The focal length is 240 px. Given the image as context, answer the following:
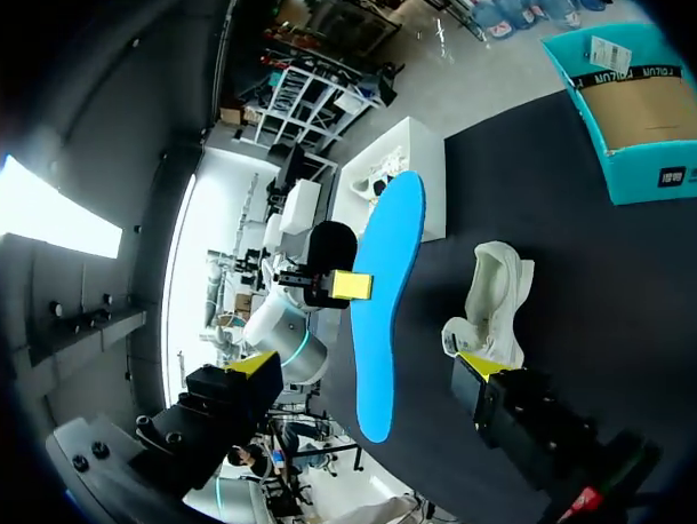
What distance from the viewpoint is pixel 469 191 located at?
1.628 feet

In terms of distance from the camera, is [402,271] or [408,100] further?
[408,100]

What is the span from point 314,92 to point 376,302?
424.1 cm

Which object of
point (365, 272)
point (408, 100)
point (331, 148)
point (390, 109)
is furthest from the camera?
point (331, 148)

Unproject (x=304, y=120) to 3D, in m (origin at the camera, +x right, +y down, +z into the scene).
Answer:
(-0.831, -2.521, 3.726)

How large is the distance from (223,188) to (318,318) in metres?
4.133

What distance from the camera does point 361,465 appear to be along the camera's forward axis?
66.17 inches

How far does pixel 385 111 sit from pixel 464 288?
297.2 cm

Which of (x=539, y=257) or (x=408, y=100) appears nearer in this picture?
(x=539, y=257)

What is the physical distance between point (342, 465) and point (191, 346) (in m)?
3.462

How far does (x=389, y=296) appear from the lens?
0.185 metres

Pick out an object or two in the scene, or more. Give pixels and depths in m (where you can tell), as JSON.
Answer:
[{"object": "teal shoebox", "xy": [659, 125]}, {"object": "insole", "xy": [385, 309], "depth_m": 0.187}, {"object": "shoe", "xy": [494, 290], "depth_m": 0.370}]

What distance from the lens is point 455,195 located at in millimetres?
534

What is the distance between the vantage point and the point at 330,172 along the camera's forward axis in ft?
12.476

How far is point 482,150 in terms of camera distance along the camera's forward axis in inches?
18.54

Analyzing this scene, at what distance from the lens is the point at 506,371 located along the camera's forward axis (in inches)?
2.73

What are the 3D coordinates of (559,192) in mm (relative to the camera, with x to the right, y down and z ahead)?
(377, -131, 296)

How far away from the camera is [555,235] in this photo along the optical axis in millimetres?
299
